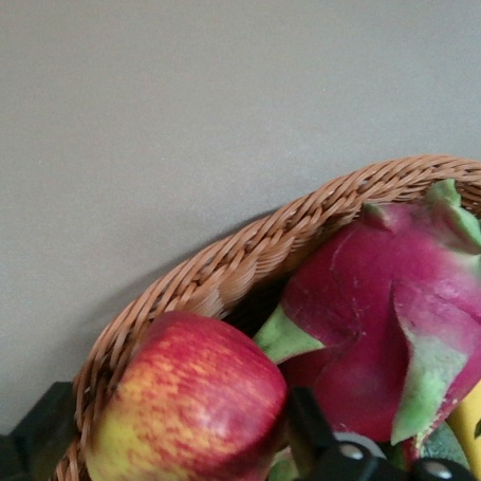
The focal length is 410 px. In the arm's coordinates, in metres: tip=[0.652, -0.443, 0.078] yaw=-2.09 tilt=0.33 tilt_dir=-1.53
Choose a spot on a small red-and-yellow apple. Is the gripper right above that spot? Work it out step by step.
Small red-and-yellow apple: pixel (187, 418)
Going straight down, the gripper lands at: (180, 413)
Error right in the picture ≈ -0.008 m
Error up in the picture ≈ 0.012 m
Picture right, in the arm's axes = (cos(yaw), sin(yaw)) = (cos(-2.09), sin(-2.09)) = (-0.496, -0.868)
Picture up, in the arm's axes = (-sin(yaw), cos(yaw)) = (0.868, -0.496)
Move = error right · picture right + error up · picture up = -0.008 · (-0.496, -0.868) + 0.012 · (0.868, -0.496) = (0.014, 0.001) m
Target = tip + move = (0.652, -0.443) + (0.014, 0.001) = (0.666, -0.442) m
Distance to move = √(0.014² + 0.001²) = 0.014 m
Lined up (within 0.02 m)? 0.014 < 0.02, so yes
